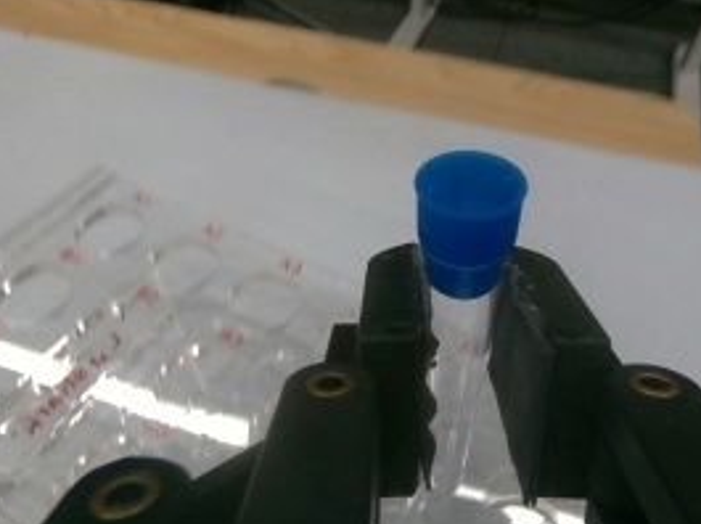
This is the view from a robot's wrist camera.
Q1. Length of the blue cap in mm?
A1. approx. 19 millimeters

Q2. From this photo, how wide is the blue cap in mm?
A2. approx. 12 millimeters

Q3. How far away from the viewer does the blue cap sit in mm?
A3. approx. 69 millimeters

